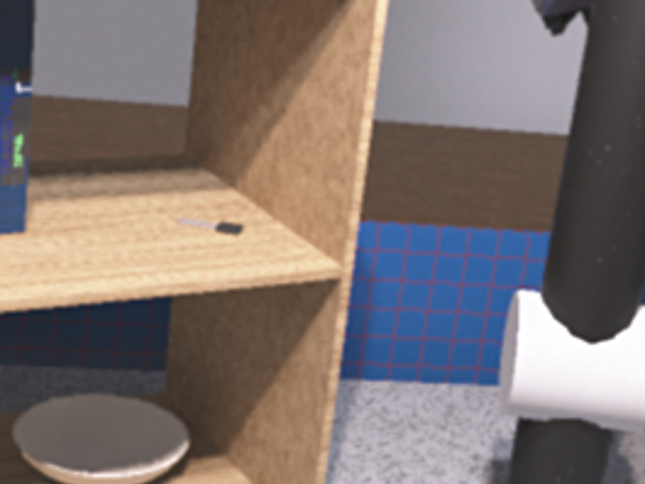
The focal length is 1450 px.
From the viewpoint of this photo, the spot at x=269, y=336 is 116.0 centimetres away.
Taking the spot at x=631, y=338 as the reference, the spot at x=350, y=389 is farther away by 36.7 centimetres.
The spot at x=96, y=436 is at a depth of 124.3 centimetres.
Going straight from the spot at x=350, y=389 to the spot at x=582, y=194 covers 46.2 centimetres.
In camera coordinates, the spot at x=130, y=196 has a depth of 114.9 centimetres.
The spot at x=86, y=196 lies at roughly 113.6 centimetres from the camera.
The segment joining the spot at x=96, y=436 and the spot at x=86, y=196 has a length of 22.9 centimetres.
